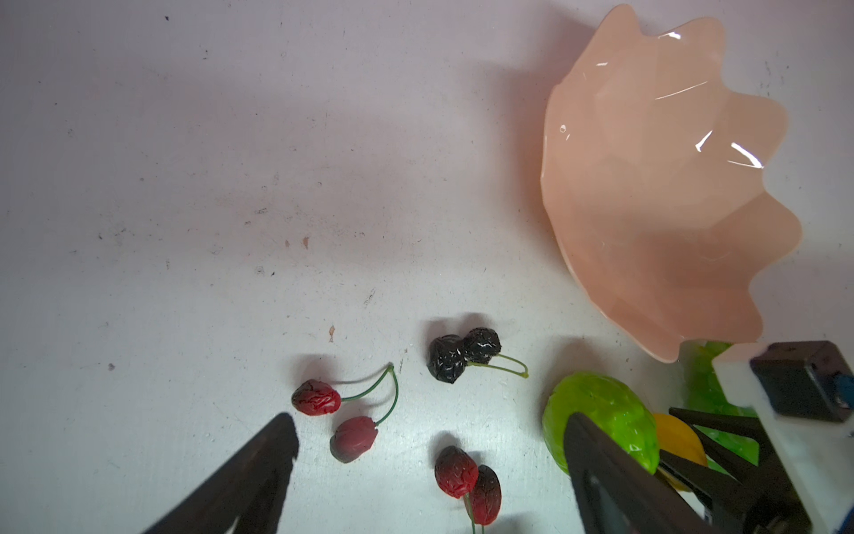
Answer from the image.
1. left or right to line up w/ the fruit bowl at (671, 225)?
Right
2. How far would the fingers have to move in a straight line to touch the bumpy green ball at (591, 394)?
18 cm
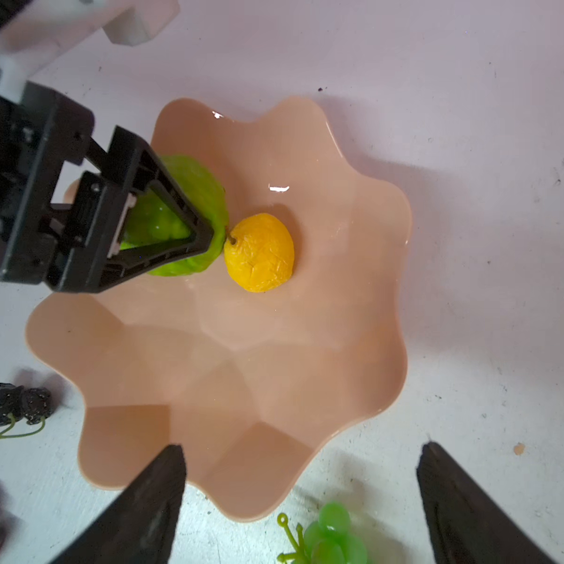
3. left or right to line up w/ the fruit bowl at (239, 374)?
Left
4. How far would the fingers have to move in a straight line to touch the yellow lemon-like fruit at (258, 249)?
15 cm
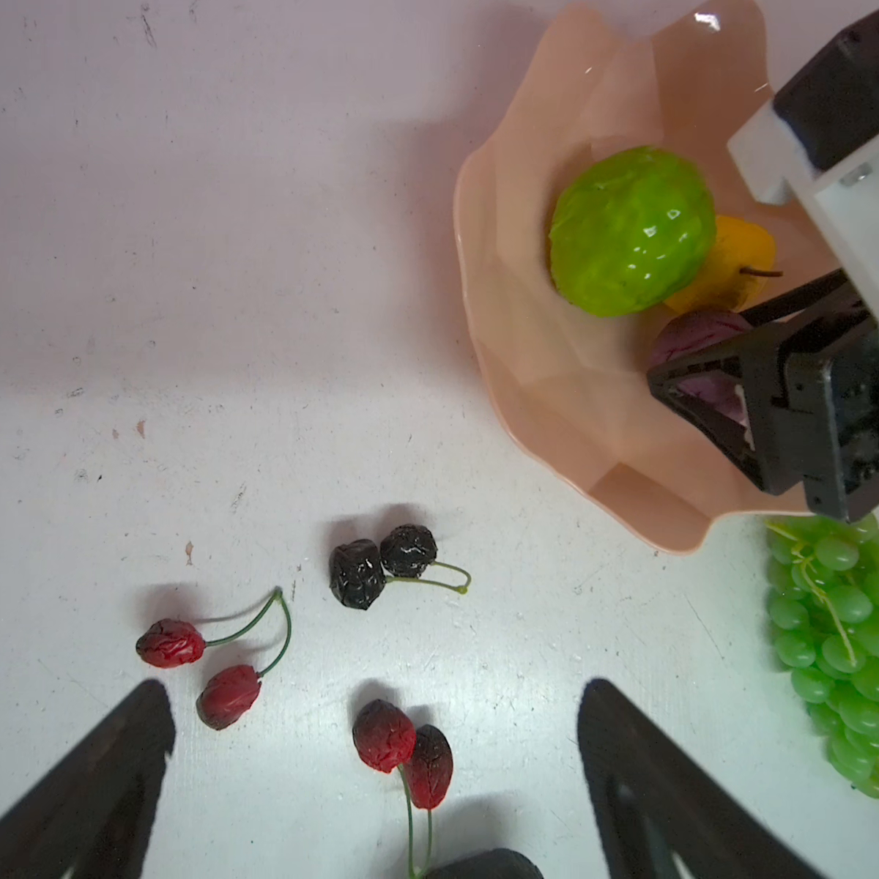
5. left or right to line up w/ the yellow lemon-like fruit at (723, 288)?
Right
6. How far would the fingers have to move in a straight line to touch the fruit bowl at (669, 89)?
32 cm
